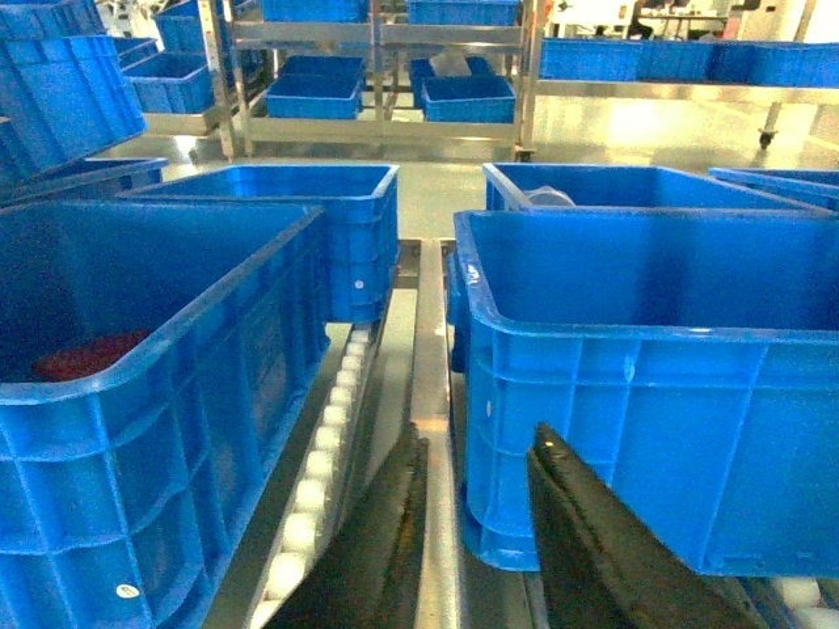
Say whether the white roller @ (x=800, y=592) is left of the gripper. Reply YES or NO.
NO.

Say whether the blue box @ (x=669, y=337) is left of the gripper. Reply YES or NO.
NO.

how far is the white roller @ (x=800, y=592) off the gripper line vertically in the hand cam
Target offset 24.3cm down.

